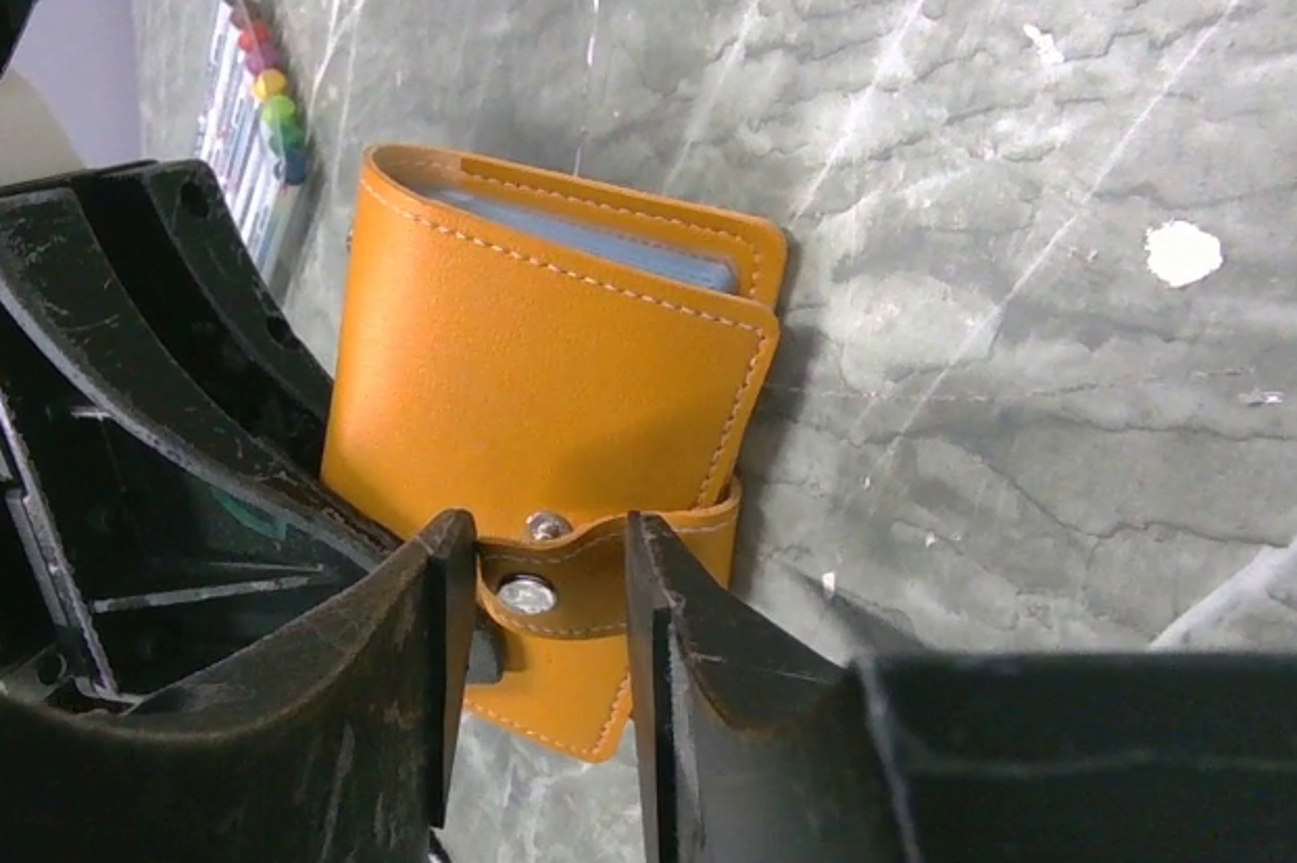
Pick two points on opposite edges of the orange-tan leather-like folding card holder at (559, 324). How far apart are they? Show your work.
Physical size ≈ 7.3 cm
Edges: (330, 417), (738, 500)
Size in pixels = √((738 − 330)² + (500 − 417)²) = 416 px
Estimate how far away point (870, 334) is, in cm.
13.2
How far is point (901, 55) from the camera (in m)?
0.123
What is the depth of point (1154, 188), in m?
0.099
